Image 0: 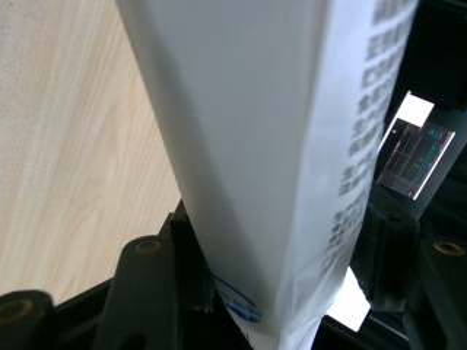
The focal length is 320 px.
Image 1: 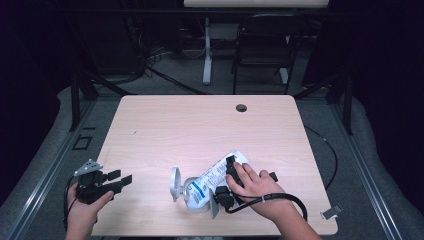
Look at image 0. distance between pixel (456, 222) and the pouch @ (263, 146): 270 cm
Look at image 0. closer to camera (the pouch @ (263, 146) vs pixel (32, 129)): the pouch @ (263, 146)
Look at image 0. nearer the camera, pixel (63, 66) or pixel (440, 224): pixel (63, 66)
